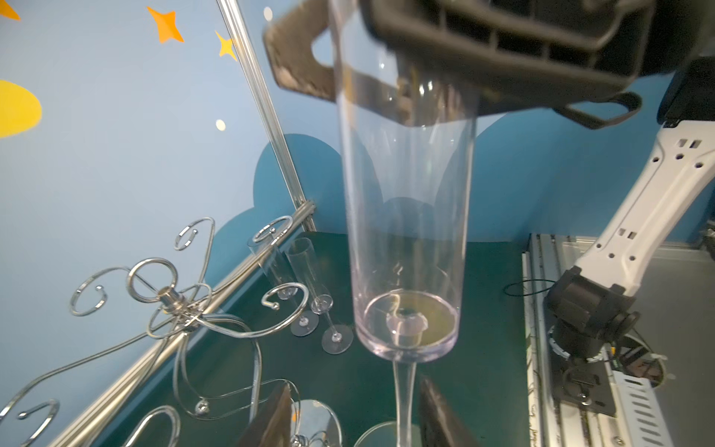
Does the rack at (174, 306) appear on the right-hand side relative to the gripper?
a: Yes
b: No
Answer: b
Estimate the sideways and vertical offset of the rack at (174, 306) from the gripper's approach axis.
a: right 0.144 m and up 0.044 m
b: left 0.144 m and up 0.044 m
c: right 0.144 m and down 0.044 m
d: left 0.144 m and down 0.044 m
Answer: d
